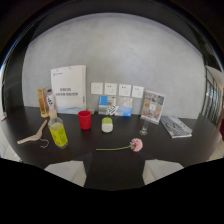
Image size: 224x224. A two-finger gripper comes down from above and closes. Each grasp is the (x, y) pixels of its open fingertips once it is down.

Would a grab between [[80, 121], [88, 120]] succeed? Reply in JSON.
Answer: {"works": false, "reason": "too_narrow"}

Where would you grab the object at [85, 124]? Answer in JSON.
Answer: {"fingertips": [[77, 121], [92, 120]]}

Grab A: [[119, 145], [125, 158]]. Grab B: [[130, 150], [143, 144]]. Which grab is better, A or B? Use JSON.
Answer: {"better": "B", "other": "slips"}

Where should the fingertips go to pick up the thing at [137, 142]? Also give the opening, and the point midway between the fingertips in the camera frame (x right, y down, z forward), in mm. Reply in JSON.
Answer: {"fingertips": [[130, 141], [138, 153]], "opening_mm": 80, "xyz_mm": [96, 150, 354]}

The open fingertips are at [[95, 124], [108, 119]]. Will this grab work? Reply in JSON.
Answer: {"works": false, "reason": "slips"}

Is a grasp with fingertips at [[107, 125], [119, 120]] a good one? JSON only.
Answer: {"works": false, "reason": "finger_hits_object"}

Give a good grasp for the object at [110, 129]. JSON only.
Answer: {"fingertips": [[100, 125], [113, 125]]}

